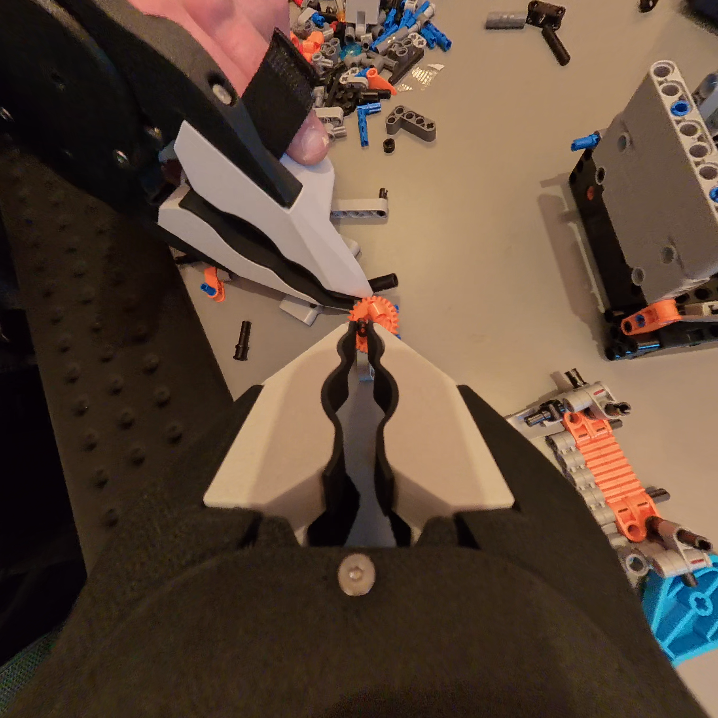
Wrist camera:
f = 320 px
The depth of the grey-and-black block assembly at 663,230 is 4.3 in.
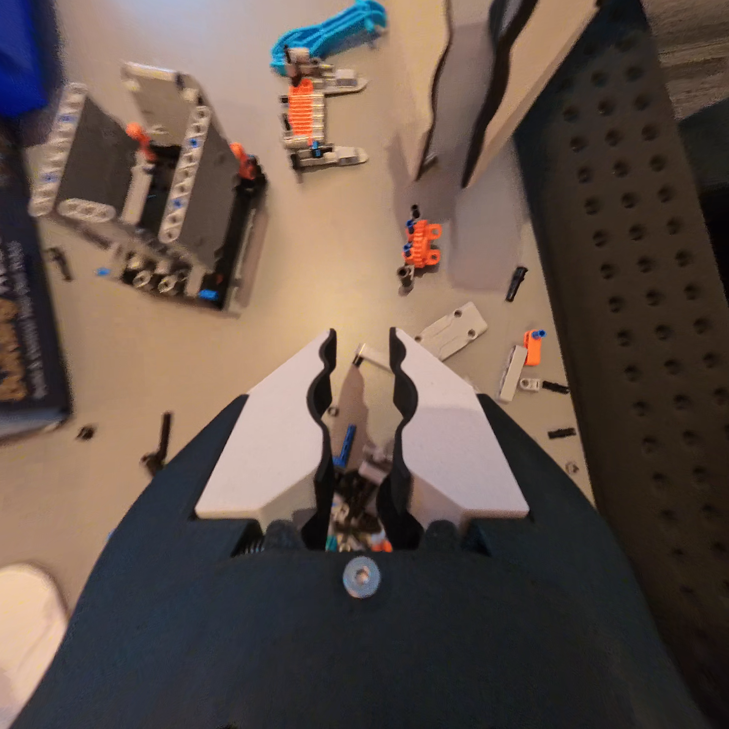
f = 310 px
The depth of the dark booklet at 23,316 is 7.8 in.
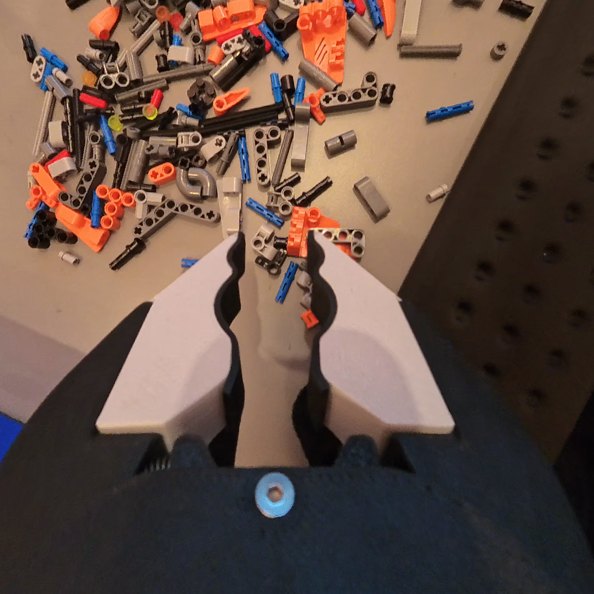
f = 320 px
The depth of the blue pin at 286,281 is 7.1 in.
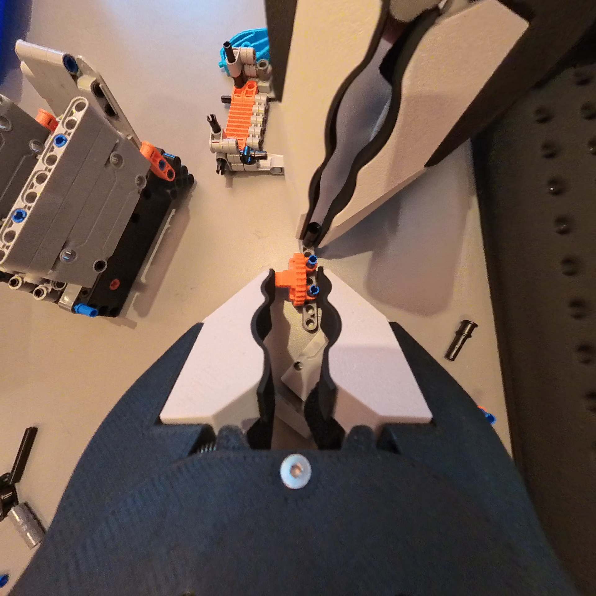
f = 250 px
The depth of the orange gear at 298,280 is 5.0 in.
